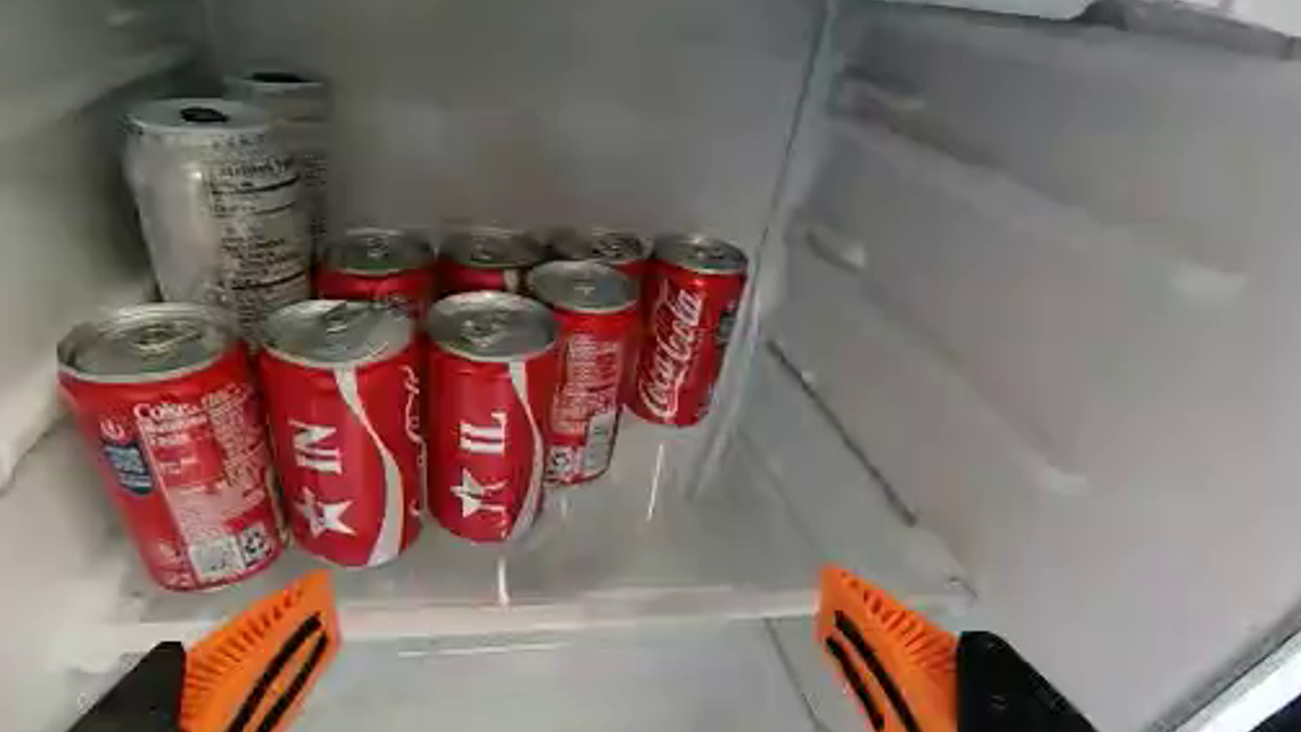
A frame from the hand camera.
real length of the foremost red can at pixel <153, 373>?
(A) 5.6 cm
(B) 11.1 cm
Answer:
B
